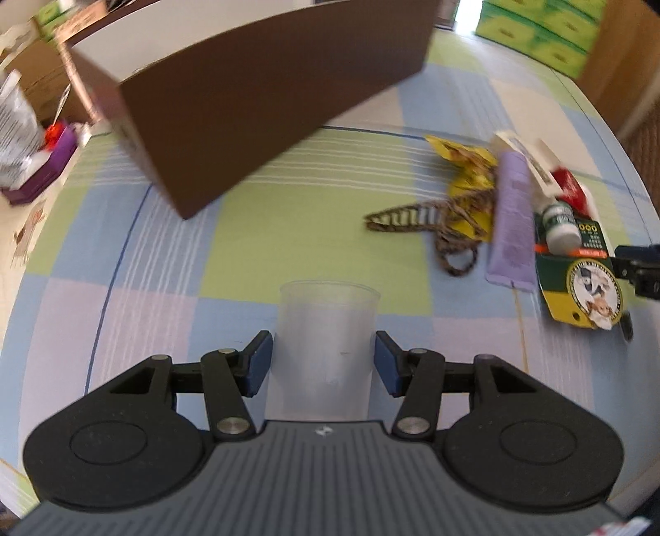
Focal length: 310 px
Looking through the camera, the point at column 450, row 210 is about 205 mm away.
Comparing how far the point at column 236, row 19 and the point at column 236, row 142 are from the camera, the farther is the point at column 236, row 19.
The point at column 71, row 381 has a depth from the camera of 144 mm.
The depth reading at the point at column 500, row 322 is 181 mm.
